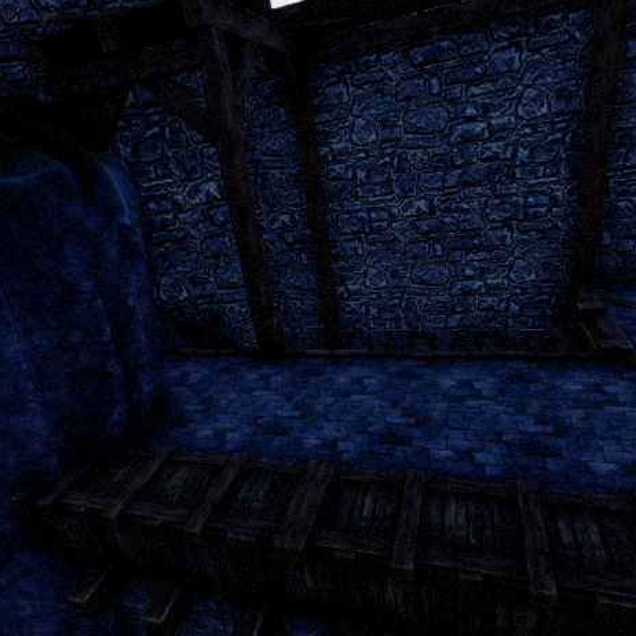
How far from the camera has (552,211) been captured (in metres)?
8.58

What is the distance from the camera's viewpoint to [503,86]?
8102mm

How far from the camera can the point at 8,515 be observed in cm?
513

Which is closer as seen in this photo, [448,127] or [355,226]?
[448,127]

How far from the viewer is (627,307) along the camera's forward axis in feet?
24.8

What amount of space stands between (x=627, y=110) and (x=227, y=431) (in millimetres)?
8264

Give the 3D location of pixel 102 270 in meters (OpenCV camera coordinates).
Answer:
(-2.83, -0.60, 5.75)

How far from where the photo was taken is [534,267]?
29.6 ft

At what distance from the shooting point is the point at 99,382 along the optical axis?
5521mm

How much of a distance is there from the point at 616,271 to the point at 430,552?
7.51 metres

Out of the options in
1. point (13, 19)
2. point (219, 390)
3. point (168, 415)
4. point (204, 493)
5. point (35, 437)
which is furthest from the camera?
point (13, 19)

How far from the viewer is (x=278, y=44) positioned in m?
7.82

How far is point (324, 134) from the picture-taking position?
30.4 feet

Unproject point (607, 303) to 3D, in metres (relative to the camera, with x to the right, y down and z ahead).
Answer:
(5.01, -0.22, 7.81)

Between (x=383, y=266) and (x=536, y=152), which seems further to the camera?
(x=383, y=266)

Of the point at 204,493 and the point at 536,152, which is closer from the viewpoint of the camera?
the point at 204,493

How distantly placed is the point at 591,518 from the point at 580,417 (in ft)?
5.08

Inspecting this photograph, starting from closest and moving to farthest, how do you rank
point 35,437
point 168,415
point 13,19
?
point 35,437, point 168,415, point 13,19

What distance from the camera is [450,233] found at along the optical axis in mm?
9252

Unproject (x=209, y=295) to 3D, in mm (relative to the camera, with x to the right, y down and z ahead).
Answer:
(-2370, -466, 9596)

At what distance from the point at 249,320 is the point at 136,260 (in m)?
4.13

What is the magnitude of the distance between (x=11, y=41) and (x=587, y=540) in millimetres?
10467

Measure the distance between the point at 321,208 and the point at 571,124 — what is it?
4761mm
